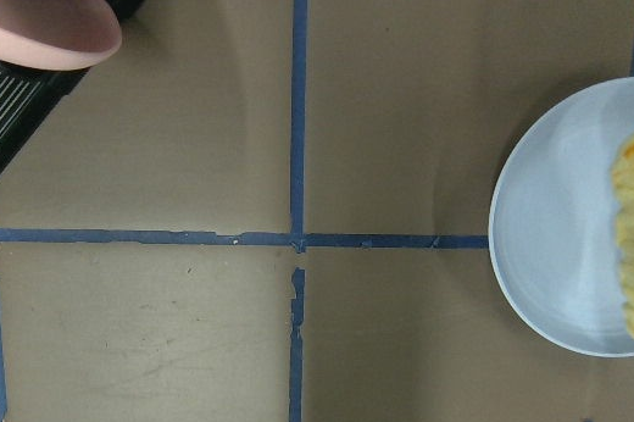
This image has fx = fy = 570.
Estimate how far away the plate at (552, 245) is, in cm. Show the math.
Actual size ~ 18.2 cm
Opposite edges: (570, 349), (579, 92)
Size in the image = sqrt((579 - 570)**2 + (349 - 92)**2) = 257 px
Distance = focal length * actual size / size in the image = 570 * 18.2 / 257 = 40.4 cm
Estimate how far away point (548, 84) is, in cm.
40.9
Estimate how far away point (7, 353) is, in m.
0.452
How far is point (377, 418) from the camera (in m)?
0.459
